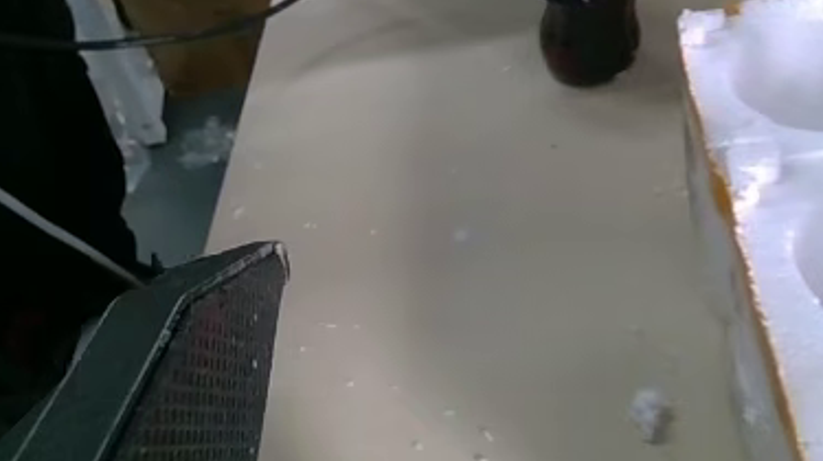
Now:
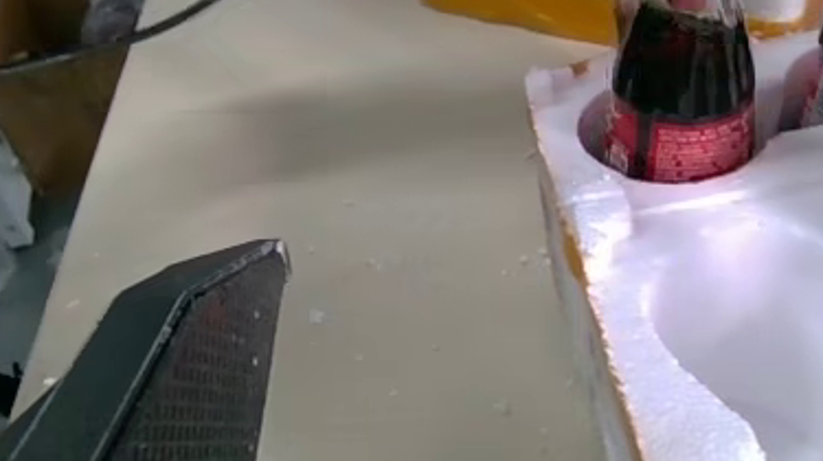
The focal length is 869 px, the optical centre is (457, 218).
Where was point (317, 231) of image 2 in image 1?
[462, 154]
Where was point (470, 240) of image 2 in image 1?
[609, 169]
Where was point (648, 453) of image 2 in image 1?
[788, 383]
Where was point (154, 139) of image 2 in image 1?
[307, 58]
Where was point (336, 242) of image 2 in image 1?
[481, 165]
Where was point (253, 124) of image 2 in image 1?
[400, 46]
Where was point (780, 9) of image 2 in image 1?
out of view
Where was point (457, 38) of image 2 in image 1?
out of view
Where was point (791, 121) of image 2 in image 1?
out of view
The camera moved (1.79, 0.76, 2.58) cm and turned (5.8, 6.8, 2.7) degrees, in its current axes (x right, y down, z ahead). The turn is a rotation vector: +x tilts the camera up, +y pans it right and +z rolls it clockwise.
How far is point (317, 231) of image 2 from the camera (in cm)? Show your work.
Same point in image 1: (462, 154)
Lens distortion: small
Without the rotation = (462, 154) rotated by (-5.8, -6.8, -2.7) degrees = (358, 244)
Shift in x = 358 - 317 = 41 px
Pixels from centre = 358 - 457 = -99 px
Depth = (focal length * move right - pixels from centre * move ahead) / shift = (869 * 1.79 - (-99) * 2.58) / 41 = (1555.51 - (-255.42)) / 41 = 1810.93 / 41 = 44.2 cm
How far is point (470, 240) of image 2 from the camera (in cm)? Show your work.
Same point in image 1: (609, 169)
Lens distortion: small
Without the rotation = (609, 169) rotated by (-5.8, -6.8, -2.7) degrees = (504, 253)
Shift in x = 504 - 470 = 34 px
Pixels from centre = 504 - 457 = 47 px
Depth = (focal length * move right - pixels from centre * move ahead) / shift = (869 * 1.79 - 47 * 2.58) / 34 = (1555.51 - 121.26) / 34 = 1434.25 / 34 = 42.2 cm
